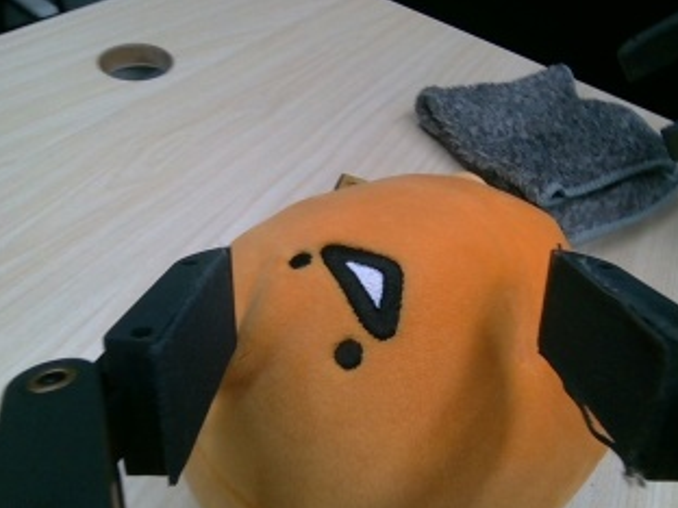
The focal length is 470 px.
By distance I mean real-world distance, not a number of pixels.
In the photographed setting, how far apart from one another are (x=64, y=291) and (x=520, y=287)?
7.58 inches

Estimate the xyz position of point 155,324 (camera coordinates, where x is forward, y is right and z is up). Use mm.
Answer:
(70, -27, -10)

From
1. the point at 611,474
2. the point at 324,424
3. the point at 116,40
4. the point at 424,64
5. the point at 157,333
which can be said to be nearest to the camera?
the point at 157,333

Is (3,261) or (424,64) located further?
(424,64)

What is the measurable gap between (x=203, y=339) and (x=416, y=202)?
0.07 m

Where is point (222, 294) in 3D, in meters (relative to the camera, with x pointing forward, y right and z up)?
(0.093, -0.023, -0.008)

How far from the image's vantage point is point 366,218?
126mm

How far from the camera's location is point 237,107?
0.32 metres

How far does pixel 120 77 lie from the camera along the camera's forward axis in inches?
12.93

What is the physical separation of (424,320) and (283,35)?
0.35 metres

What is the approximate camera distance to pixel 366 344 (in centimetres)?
9.6

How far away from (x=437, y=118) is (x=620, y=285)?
24.2cm

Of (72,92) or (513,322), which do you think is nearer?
(513,322)

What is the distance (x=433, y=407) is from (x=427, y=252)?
3.7 centimetres

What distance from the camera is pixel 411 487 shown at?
0.351ft

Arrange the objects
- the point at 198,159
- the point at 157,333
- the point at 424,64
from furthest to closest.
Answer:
the point at 424,64 > the point at 198,159 > the point at 157,333

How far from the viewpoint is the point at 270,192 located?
269 millimetres

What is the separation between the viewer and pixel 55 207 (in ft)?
0.79

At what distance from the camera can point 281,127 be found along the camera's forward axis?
0.31 meters

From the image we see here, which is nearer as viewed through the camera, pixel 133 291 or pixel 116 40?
pixel 133 291

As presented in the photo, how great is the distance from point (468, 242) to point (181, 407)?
0.08 metres

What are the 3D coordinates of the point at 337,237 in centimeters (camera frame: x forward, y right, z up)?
(11.4, 0.0, 0.4)

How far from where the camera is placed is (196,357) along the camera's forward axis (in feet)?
0.26
